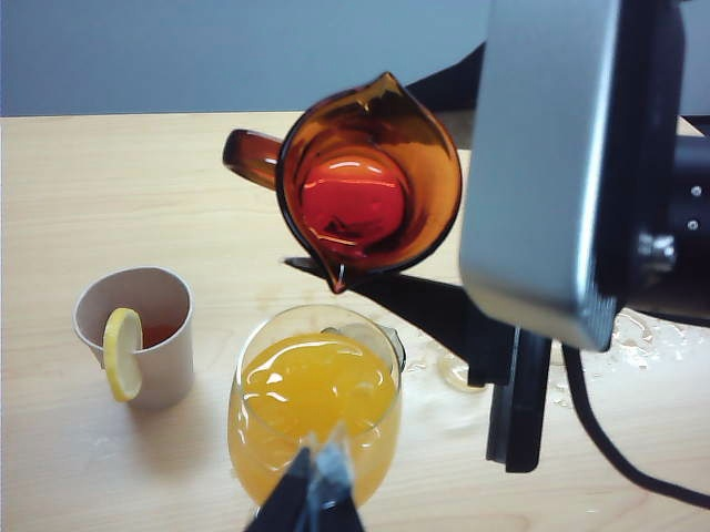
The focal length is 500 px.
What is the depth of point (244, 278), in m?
0.49
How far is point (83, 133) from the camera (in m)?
0.62
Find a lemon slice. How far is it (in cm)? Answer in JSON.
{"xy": [122, 333], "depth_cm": 30.2}
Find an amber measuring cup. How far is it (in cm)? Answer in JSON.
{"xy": [363, 174], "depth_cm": 16.4}
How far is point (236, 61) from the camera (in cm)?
174.7
